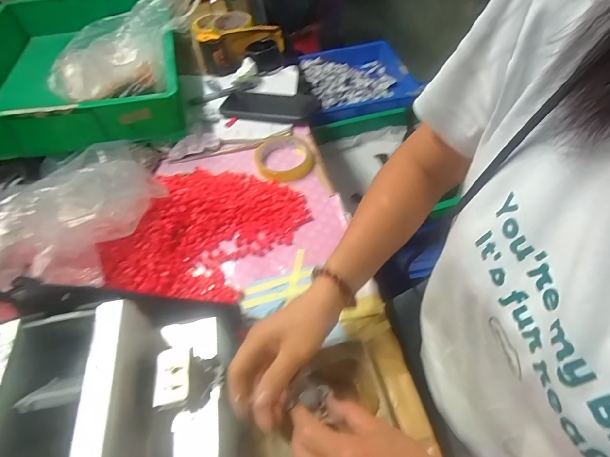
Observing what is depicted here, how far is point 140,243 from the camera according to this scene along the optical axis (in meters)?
0.485

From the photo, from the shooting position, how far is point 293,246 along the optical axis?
0.488 metres

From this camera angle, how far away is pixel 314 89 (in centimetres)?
125.8

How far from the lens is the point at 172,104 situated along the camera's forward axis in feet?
1.874

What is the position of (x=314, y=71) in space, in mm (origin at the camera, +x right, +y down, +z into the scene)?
(35, -571, 1305)

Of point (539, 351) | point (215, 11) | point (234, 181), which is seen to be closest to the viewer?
point (539, 351)

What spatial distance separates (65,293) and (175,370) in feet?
0.415

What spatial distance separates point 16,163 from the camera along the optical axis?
60.2 cm

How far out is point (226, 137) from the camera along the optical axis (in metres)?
0.637

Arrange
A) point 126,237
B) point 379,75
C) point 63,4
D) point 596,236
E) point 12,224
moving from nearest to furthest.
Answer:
point 596,236, point 12,224, point 126,237, point 63,4, point 379,75

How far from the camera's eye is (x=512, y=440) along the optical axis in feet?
0.918

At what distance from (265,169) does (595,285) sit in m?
0.462

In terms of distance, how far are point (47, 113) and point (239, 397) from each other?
0.520 m

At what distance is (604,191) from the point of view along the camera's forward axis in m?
0.168

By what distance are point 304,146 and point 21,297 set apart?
42.4 centimetres

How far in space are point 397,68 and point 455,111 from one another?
4.281ft

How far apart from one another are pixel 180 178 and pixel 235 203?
0.390 feet

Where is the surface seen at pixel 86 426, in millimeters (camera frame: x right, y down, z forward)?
(-147, 133, 247)

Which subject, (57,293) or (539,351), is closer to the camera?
(539,351)

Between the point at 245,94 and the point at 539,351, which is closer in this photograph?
the point at 539,351

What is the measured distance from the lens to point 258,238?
0.499m

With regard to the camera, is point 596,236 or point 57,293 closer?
point 596,236

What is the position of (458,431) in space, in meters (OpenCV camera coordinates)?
(0.159, 0.211, 0.369)
